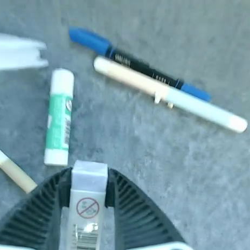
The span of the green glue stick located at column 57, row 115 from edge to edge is 2.0 cm.
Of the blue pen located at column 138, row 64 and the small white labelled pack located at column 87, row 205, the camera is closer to the small white labelled pack.
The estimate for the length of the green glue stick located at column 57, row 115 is 8.3 cm.
